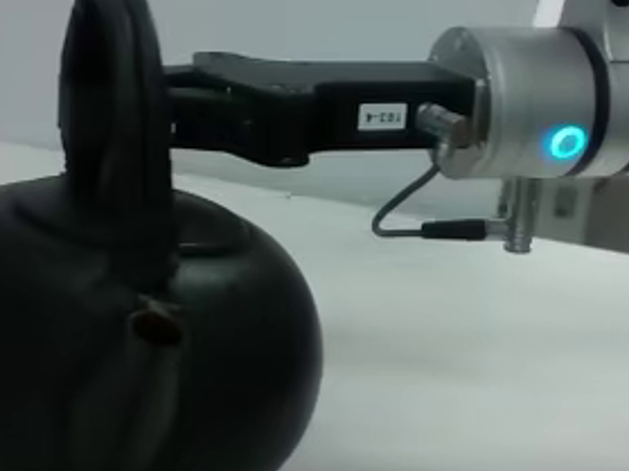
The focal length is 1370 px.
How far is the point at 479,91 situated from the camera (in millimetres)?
470

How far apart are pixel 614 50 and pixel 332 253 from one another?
29.6cm

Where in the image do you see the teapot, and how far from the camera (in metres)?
(100, 354), 0.350 metres

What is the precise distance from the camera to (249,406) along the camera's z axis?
36.8 cm

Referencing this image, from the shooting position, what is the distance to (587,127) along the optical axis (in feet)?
1.56

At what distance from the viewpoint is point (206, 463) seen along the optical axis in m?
0.36

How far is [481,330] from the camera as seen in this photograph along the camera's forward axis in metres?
0.67

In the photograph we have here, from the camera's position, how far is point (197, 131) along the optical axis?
1.495ft

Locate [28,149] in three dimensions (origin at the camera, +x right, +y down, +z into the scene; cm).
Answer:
(-18.2, -5.5, 86.7)

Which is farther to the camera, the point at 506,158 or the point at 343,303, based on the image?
the point at 343,303

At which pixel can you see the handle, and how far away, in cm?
(113,75), 35.9 cm

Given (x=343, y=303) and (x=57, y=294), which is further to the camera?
(x=343, y=303)

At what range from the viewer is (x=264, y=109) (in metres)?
0.45

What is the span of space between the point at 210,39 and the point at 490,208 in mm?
201

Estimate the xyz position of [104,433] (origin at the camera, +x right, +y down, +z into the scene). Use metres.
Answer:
(-0.054, 0.051, 0.352)

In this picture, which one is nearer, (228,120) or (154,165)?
(154,165)

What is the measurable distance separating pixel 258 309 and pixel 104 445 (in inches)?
2.19

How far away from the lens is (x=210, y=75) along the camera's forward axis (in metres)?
0.46

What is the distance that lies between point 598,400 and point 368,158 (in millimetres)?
286
